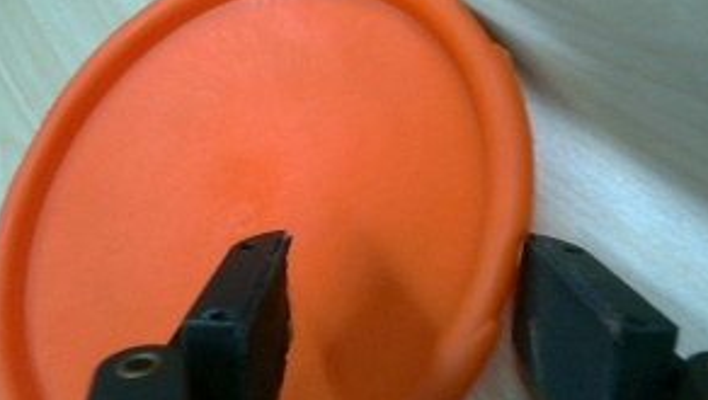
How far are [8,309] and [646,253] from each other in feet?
0.524

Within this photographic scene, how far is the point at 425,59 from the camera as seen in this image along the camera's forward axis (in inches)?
4.95

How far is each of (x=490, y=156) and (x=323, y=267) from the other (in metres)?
0.046

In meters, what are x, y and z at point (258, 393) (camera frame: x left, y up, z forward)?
(0.014, -0.028, 0.073)

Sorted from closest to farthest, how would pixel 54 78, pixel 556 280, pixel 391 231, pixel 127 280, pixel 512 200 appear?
1. pixel 556 280
2. pixel 512 200
3. pixel 391 231
4. pixel 127 280
5. pixel 54 78

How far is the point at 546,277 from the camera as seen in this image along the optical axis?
0.079 metres

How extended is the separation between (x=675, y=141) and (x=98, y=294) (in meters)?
0.146

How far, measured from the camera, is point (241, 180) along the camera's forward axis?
0.467ft

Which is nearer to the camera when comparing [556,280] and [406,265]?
[556,280]

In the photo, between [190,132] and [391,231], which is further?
[190,132]

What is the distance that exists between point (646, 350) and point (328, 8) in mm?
114

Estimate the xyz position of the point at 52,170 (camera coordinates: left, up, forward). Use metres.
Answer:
(0.092, 0.009, 0.159)

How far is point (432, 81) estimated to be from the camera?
123 mm

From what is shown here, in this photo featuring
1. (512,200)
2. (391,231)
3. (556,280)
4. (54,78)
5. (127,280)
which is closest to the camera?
(556,280)

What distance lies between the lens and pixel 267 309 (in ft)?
0.261

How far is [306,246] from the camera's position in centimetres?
12.8

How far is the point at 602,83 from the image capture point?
121 millimetres

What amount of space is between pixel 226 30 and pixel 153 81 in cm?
2.7

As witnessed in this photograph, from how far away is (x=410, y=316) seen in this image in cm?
10.9

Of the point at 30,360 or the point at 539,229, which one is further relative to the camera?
the point at 30,360

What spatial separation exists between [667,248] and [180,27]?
0.142m

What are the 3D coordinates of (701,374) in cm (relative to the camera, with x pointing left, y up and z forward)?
(-4.1, -2.0, 6.1)

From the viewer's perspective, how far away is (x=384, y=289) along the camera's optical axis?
115mm
